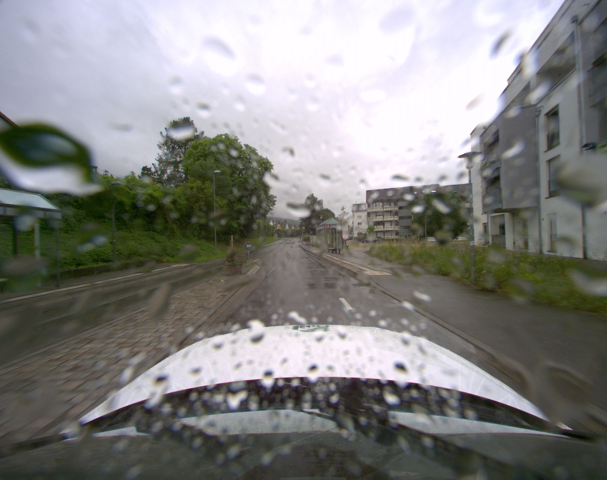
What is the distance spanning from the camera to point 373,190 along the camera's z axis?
69.8 m

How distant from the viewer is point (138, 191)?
15.4 m

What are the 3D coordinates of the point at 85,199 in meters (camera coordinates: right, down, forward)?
(-11.91, -2.10, 12.18)

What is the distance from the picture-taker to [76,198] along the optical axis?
1177 cm

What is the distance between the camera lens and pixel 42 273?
770 cm

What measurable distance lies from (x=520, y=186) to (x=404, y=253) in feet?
34.1

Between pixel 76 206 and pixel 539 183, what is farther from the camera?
pixel 539 183

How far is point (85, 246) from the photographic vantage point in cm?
1117

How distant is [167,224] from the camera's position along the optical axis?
18901mm

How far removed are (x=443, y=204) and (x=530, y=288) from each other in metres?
55.1

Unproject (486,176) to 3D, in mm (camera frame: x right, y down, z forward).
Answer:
(15051, -5132, 19091)

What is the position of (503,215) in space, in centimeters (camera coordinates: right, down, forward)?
(1937, -226, 2246)

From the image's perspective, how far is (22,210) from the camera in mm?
6557

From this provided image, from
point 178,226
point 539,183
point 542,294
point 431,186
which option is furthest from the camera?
point 431,186

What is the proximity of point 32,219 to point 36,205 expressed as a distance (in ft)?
4.20

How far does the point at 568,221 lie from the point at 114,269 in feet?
80.9

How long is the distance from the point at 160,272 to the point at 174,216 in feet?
28.8

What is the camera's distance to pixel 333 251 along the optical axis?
20910mm

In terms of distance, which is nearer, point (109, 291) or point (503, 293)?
point (503, 293)

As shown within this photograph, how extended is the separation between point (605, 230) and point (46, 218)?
881 inches

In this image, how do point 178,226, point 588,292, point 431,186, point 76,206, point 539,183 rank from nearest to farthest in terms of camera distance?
point 588,292 → point 76,206 → point 539,183 → point 178,226 → point 431,186

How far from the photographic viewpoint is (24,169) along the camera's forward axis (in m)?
9.61

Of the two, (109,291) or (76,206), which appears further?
(76,206)
